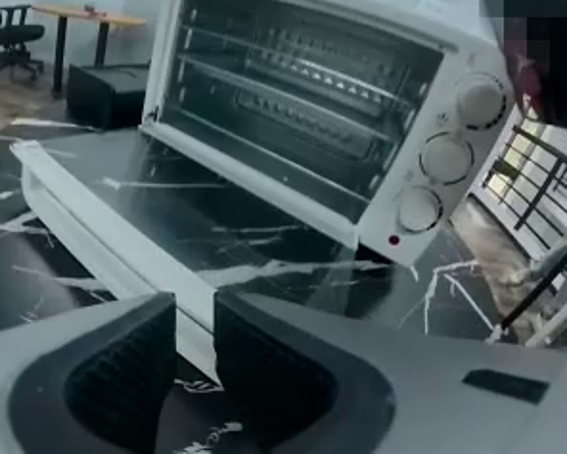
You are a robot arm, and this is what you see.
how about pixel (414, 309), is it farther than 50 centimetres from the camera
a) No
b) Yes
a)
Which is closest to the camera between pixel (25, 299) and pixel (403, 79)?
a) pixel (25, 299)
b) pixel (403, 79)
a)
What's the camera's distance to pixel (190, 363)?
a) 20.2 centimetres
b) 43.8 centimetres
a)
